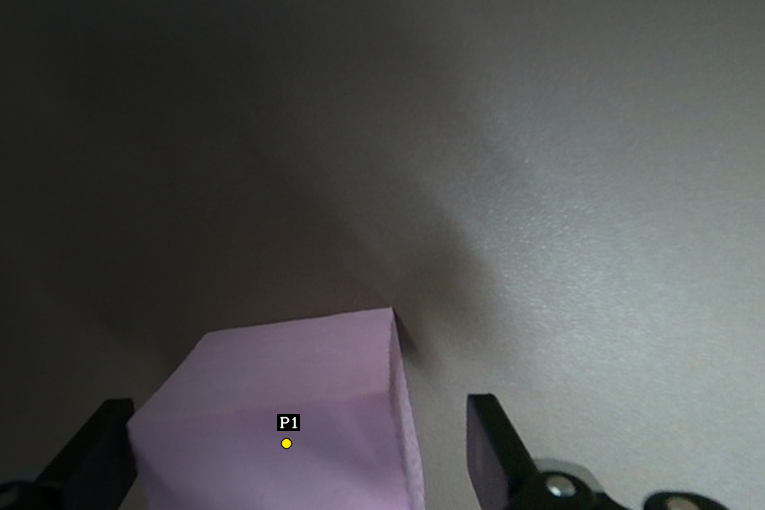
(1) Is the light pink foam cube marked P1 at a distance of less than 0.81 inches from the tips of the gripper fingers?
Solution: no
